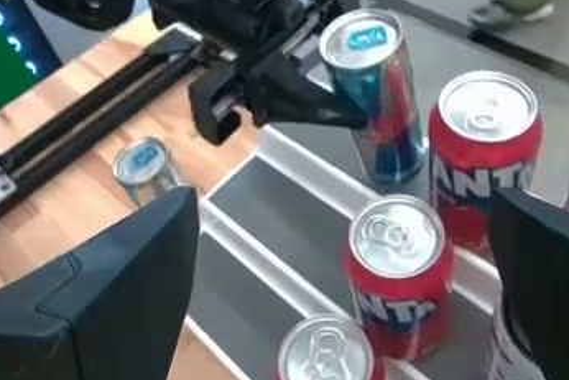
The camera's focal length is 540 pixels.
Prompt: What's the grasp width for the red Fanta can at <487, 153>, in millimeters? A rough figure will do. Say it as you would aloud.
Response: Fifty-nine millimetres.

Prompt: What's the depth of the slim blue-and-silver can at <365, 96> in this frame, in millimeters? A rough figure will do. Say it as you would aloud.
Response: Three hundred thirty-two millimetres.

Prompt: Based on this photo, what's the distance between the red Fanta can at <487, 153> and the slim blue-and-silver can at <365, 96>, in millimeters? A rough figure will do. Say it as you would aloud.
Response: Eighty millimetres.

